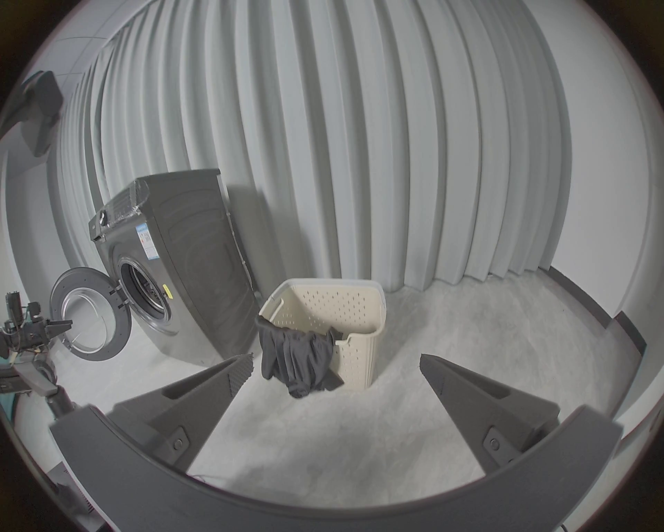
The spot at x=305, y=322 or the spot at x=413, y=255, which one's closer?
The spot at x=305, y=322
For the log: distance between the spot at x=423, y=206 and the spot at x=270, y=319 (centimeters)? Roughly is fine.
88 cm
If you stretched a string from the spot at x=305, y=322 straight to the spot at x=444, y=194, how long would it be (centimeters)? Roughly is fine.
96 cm
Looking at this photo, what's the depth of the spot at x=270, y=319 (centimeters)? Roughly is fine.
59 cm
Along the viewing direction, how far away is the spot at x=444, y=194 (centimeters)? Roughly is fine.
82 cm
